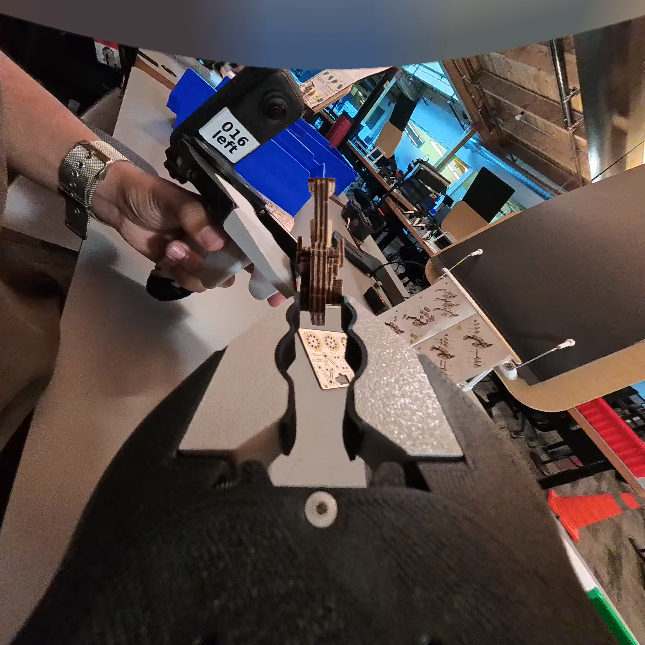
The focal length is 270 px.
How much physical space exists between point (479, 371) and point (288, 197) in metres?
0.484

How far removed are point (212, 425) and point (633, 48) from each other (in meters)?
4.380

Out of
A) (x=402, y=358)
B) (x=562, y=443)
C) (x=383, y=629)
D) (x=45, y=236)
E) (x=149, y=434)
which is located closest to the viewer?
(x=383, y=629)

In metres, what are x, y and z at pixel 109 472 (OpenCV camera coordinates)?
(-0.046, 0.033, 0.059)

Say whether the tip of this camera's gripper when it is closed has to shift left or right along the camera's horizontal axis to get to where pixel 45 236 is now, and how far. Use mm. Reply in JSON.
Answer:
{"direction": "left", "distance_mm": 535}

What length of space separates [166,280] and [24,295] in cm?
8.6

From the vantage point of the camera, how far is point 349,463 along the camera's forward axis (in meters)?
0.284

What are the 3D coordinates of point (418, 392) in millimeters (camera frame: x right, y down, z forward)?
(28, 20, 79)

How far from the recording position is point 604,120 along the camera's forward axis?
3.075 m

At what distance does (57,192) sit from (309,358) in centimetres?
27.6

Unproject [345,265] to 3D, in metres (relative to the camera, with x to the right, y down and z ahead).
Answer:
(0.054, -0.134, 0.643)

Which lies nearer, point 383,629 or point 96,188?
point 383,629

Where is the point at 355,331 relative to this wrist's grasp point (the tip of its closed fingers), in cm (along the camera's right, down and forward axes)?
(1.3, 1.8, -4.8)

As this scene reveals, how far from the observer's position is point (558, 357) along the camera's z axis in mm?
398

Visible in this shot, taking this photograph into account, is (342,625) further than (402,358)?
No

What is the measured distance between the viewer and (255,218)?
17.1cm

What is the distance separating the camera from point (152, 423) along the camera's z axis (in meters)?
0.069

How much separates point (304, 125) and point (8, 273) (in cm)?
106.0

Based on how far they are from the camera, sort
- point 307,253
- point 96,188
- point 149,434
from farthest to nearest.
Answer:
point 96,188 → point 307,253 → point 149,434

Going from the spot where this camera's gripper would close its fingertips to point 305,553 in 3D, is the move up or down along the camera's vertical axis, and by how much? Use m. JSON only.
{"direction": "down", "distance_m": 0.052}

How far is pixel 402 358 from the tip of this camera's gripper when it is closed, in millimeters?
72

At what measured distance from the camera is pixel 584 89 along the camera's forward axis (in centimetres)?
286.5

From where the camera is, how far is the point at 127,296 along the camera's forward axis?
0.240m

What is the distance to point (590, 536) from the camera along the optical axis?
8.137 ft

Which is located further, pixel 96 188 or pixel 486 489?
pixel 96 188

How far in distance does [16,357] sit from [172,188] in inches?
5.45

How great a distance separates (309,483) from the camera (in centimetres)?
24.2
